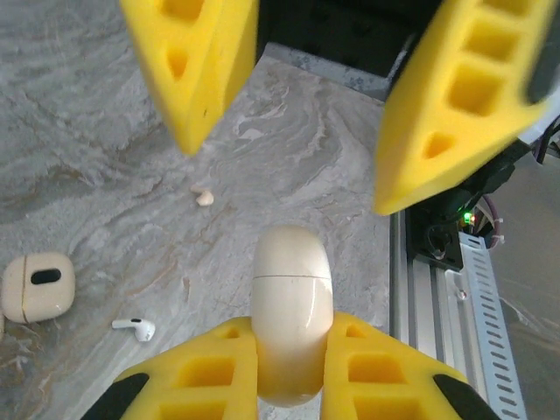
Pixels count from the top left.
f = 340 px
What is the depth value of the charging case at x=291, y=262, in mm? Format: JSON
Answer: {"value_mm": 82}
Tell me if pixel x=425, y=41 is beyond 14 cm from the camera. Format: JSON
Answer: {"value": false}
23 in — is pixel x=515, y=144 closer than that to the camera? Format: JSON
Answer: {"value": true}
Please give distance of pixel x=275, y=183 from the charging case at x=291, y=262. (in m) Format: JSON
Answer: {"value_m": 0.338}
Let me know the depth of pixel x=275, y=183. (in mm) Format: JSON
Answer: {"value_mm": 417}
